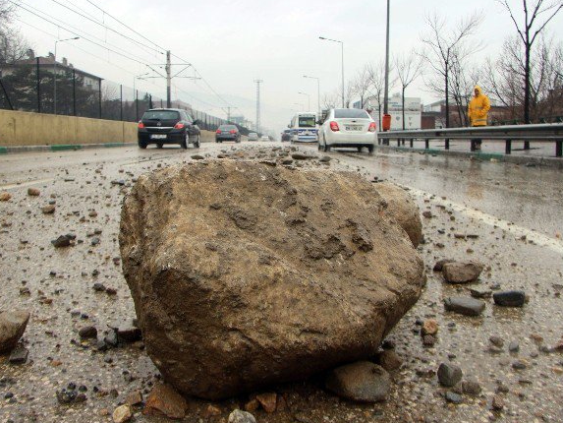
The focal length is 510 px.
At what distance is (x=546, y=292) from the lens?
2.62 metres

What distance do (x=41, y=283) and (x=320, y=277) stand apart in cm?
166

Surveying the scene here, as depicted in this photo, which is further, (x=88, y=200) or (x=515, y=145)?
(x=515, y=145)

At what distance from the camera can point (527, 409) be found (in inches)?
62.1

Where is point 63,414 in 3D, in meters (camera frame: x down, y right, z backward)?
(0.61, -0.66, -1.53)

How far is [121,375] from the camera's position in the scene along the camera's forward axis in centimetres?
175

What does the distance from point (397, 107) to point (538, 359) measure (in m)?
65.0

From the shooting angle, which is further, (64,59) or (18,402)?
(64,59)

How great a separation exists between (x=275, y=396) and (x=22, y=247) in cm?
244

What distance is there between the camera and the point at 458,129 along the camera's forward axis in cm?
1594

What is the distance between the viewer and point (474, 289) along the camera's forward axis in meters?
2.62

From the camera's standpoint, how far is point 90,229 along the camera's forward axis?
383 cm

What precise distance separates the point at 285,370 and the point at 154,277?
0.48 meters

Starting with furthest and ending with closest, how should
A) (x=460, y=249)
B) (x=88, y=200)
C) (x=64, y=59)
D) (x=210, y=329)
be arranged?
(x=64, y=59) → (x=88, y=200) → (x=460, y=249) → (x=210, y=329)

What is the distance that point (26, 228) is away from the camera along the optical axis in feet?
12.6

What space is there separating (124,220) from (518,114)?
2722 cm

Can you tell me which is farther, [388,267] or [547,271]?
[547,271]

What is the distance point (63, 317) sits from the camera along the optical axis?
2228mm

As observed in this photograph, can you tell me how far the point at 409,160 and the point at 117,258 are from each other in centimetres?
1136

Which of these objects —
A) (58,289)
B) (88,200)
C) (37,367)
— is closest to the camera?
(37,367)

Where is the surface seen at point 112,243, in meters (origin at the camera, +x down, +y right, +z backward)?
(0.22, -1.15, -3.47)

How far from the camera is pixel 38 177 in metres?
7.20

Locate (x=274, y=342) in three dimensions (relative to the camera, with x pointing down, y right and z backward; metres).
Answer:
(0.38, -0.02, -1.51)
